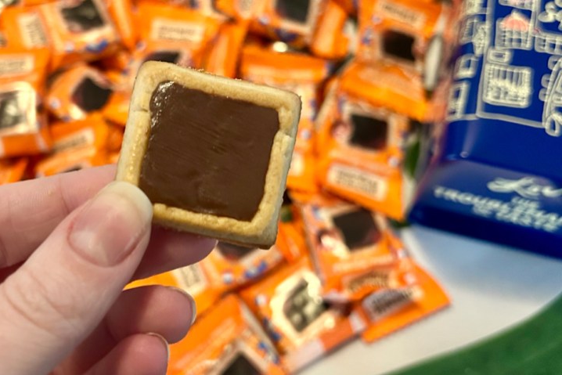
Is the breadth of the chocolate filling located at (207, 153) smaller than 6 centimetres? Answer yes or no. yes
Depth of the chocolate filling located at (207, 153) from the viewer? 18.1 centimetres
